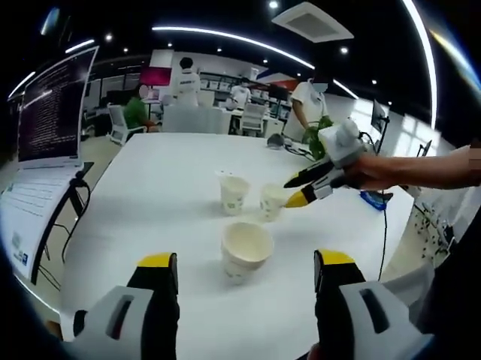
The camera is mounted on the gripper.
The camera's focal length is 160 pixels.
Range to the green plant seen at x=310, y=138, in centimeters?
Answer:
approx. 84.7 centimeters
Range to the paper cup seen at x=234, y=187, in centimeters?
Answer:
approx. 39.6 centimeters
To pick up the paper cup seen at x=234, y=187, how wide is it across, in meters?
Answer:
approx. 0.062 meters
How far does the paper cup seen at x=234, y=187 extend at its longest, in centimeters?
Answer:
approx. 10.2 centimeters
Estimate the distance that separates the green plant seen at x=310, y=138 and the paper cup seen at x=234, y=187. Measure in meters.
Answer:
approx. 0.662 meters
